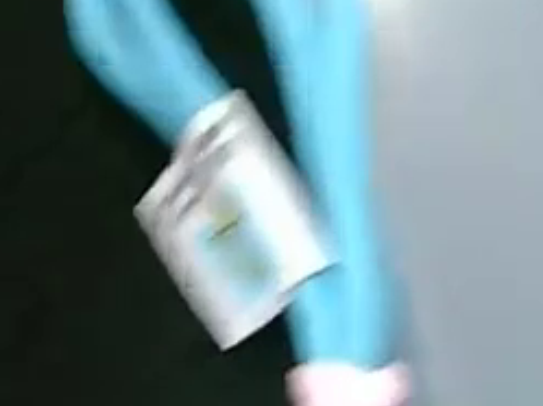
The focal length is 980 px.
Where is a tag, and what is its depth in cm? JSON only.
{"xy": [236, 223], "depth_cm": 15.4}
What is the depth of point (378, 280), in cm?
15.5
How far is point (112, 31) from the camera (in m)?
0.17
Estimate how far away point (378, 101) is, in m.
0.17
